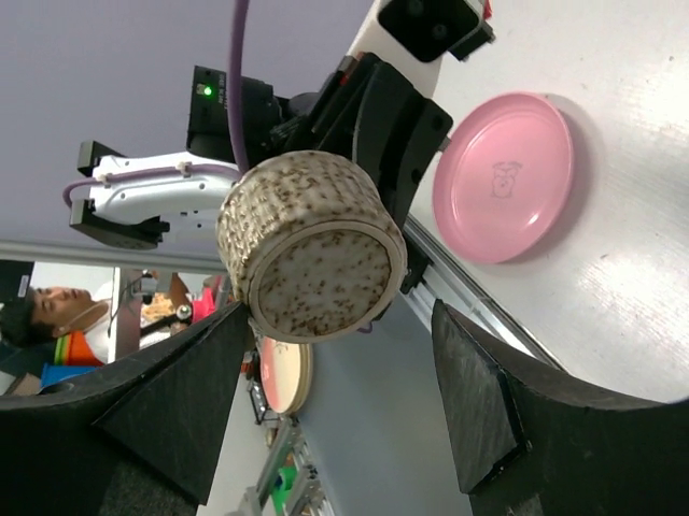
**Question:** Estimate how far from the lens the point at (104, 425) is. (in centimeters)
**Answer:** 6.5 centimeters.

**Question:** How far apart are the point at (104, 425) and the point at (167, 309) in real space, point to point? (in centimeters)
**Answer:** 160.7 centimeters.

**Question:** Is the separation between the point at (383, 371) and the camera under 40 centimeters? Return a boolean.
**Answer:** False

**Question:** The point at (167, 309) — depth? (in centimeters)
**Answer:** 153.2 centimeters.

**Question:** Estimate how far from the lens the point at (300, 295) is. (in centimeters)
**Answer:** 15.5 centimeters.

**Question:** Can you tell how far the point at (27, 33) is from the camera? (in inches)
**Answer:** 23.0 inches.

